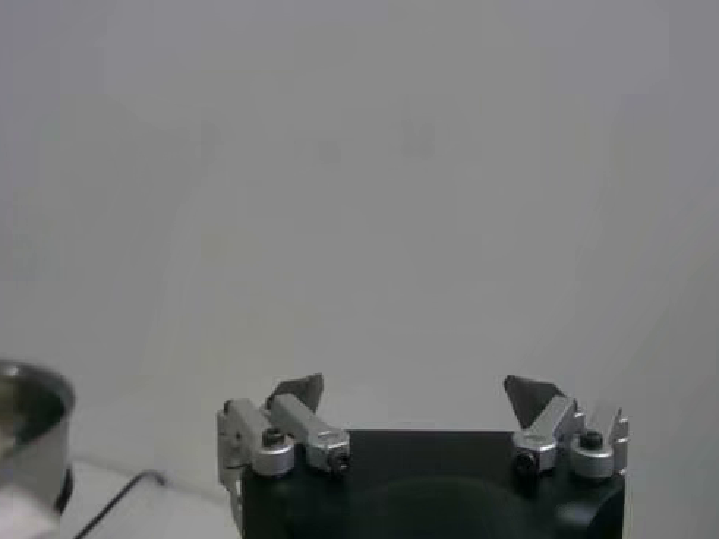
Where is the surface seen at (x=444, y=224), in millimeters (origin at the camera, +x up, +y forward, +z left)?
(48, 507, -91)

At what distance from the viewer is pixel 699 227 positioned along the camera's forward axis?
0.43 metres

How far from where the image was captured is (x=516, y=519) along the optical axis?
119mm

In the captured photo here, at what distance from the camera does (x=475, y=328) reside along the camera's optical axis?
1.659 ft

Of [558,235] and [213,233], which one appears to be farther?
[213,233]

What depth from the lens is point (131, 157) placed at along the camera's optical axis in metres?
0.67

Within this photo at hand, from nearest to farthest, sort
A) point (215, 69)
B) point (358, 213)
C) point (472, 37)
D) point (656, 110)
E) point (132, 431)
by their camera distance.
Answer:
point (656, 110), point (472, 37), point (358, 213), point (215, 69), point (132, 431)

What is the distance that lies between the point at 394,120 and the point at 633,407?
1.271 ft

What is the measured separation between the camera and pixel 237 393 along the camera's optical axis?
61.5 centimetres

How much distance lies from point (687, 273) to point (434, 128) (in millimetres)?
288

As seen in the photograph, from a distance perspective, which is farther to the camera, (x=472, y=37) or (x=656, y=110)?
(x=472, y=37)

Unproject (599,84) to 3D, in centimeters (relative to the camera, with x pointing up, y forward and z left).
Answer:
(17.6, 43.9, -22.8)

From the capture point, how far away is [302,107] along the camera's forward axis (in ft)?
1.85

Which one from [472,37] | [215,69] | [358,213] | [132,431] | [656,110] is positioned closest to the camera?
[656,110]

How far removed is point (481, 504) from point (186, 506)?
2.041 ft

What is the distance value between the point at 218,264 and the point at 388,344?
24.6 cm

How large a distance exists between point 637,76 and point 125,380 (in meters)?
0.72

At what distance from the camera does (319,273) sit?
57.2 centimetres

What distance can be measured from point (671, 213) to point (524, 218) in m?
0.14

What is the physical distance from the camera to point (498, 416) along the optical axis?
1.655ft

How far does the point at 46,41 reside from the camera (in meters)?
0.72

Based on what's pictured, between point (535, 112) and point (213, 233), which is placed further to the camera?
point (213, 233)

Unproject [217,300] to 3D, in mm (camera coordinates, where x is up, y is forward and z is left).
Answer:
(-40, 628, 181)
